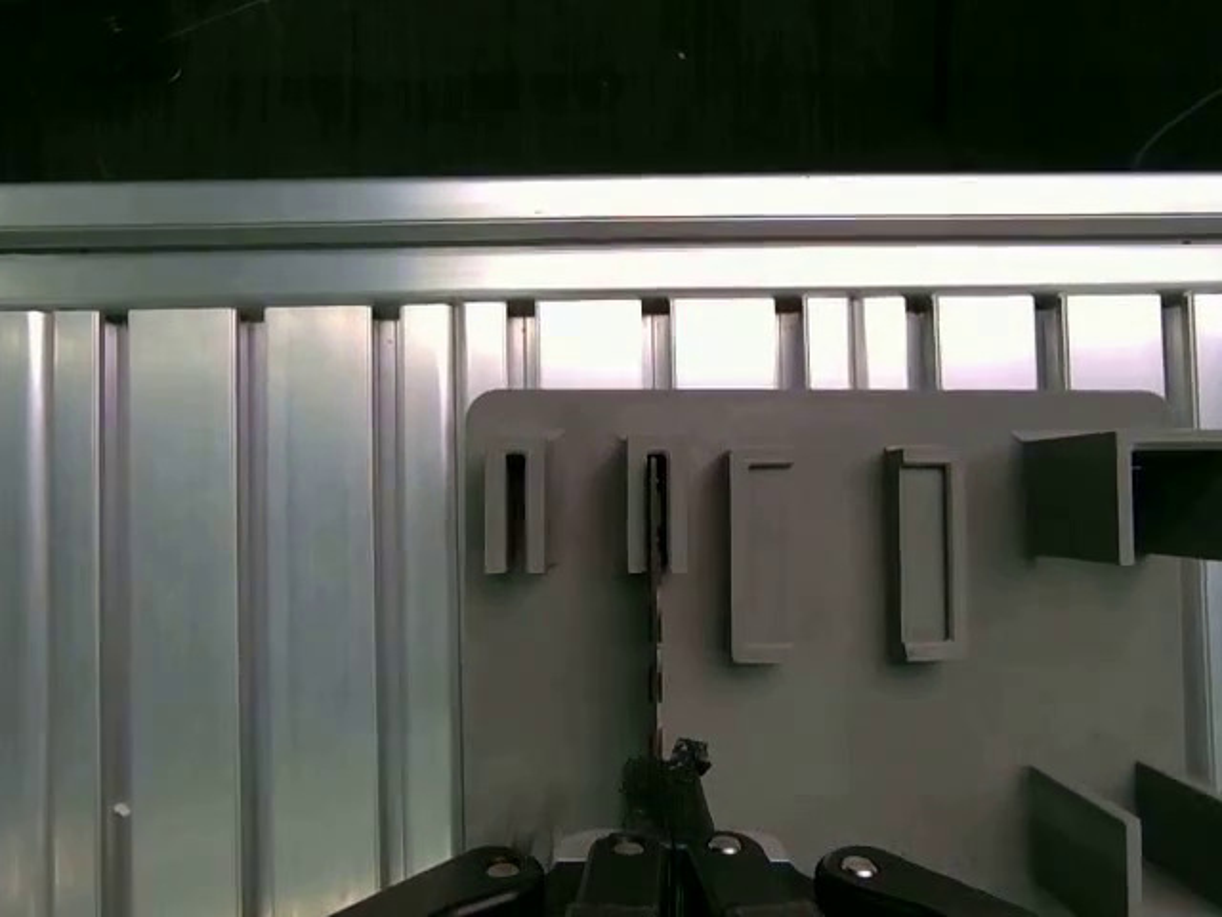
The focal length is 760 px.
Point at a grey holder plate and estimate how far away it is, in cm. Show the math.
Location: (875, 650)
Endpoints: (462, 651), (1182, 654)
Size in the image = sqrt((1182 - 462)^2 + (654 - 651)^2) = 720 px
Physical size ≈ 20.9 cm
Distance = focal length * physical size / size in the image = 760 * 20.9 / 720 = 22.1 cm
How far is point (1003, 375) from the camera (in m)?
0.225
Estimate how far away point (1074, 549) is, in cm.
19.6
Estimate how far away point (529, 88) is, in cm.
99.6
